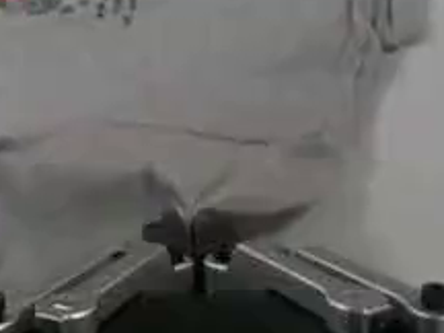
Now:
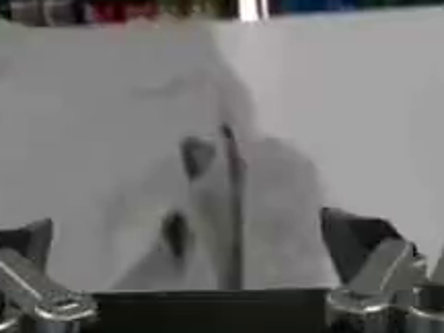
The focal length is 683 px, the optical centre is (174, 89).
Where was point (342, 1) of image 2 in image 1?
out of view
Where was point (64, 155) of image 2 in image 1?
out of view
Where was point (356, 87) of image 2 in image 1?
out of view
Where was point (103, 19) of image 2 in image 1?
out of view
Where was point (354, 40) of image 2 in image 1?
out of view
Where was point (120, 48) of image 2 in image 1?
out of view
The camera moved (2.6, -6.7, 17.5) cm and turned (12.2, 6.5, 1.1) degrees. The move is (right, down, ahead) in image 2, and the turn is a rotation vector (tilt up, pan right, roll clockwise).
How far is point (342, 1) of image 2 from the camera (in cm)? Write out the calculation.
Same point in image 1: out of view, so can't triangulate
Depth by eye: about 129.7 cm
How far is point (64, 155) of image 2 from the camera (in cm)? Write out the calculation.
Same point in image 1: out of view, so can't triangulate
Depth by eye: about 39.7 cm
